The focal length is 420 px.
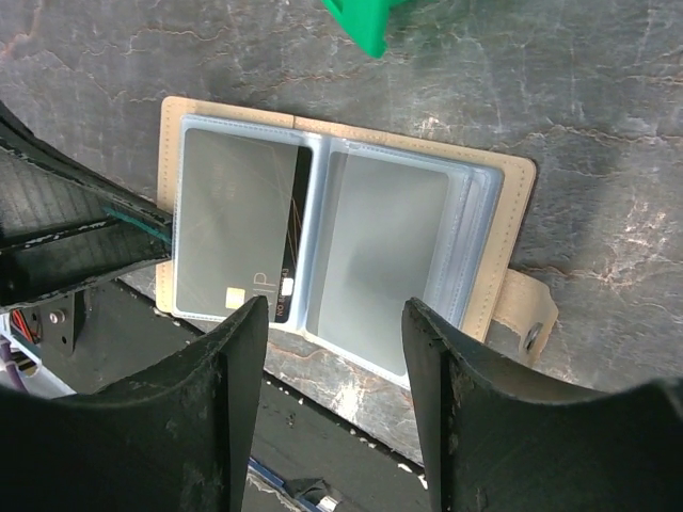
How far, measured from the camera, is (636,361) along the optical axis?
0.147 metres

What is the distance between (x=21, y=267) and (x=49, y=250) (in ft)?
0.039

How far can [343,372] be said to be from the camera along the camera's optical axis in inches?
8.25

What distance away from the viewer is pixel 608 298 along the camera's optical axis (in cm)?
14.7

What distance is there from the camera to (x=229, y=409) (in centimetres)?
9.7

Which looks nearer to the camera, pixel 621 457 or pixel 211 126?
pixel 621 457

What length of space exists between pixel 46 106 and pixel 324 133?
8.82 inches

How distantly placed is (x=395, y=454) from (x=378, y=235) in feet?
0.364

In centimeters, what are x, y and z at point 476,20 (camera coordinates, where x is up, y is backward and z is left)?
(8.5, -14.9, -4.9)

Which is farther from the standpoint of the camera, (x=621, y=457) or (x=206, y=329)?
(x=206, y=329)

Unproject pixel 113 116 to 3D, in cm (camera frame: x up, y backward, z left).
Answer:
(8.6, -25.3, 13.8)

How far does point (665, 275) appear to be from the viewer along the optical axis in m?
0.138

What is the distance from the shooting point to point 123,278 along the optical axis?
0.919 ft

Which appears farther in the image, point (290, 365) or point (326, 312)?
point (290, 365)

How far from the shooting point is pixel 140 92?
0.779 feet

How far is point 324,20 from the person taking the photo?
0.577ft

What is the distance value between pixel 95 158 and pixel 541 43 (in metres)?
0.261

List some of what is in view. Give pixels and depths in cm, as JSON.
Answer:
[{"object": "grey card", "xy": [229, 224], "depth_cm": 18.9}, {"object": "holder", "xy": [502, 235], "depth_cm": 15.9}, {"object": "dark card", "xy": [298, 229], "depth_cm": 19.2}]
